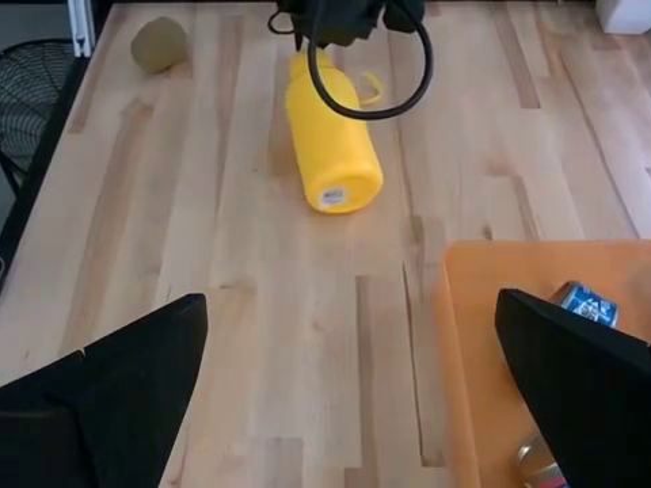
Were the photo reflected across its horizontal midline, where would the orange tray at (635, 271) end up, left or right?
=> Right
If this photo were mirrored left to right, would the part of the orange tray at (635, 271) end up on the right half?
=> No
